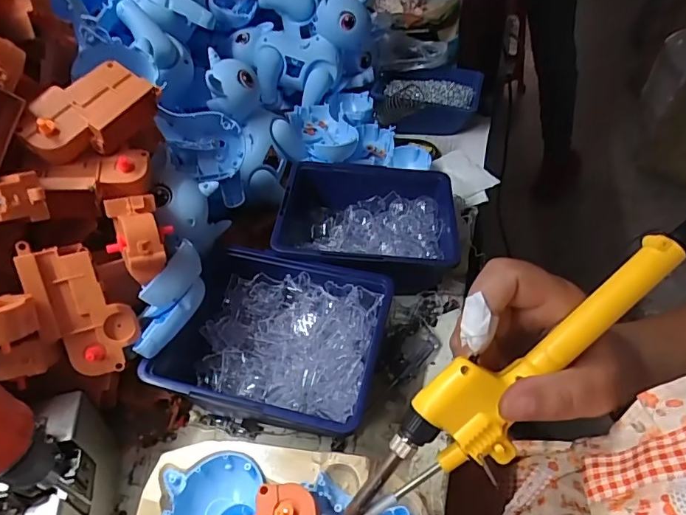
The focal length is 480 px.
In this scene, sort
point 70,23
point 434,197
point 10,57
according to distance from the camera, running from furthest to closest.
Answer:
point 434,197, point 70,23, point 10,57

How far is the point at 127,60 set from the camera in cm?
44.0

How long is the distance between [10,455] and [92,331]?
14.8 centimetres

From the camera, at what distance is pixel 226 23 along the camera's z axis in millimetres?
633

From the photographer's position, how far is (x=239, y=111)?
0.511 meters

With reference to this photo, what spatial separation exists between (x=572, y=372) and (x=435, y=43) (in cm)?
61.8

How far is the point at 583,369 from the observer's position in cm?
22.7

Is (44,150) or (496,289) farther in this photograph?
(44,150)

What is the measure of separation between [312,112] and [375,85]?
3.79 inches

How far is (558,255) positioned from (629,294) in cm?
158.4

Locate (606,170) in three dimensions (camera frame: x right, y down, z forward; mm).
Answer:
(887, -292, 1637)

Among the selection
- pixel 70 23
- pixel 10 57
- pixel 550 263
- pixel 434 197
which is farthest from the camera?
pixel 550 263

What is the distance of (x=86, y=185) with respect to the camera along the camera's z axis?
0.342 metres

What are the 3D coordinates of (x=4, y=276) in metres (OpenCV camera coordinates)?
(-0.243, 0.014, 0.335)

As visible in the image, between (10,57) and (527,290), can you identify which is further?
(10,57)

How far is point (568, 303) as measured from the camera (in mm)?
235

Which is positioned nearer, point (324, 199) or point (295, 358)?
point (295, 358)

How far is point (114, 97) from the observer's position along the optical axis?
14.11 inches

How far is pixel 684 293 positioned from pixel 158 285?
4.970ft

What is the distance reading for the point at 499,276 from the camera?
8.91 inches

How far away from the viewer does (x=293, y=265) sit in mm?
413

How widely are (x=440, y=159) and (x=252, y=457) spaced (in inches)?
16.95

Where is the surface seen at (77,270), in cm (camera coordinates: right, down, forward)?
(-18.1, 0.9, 31.8)
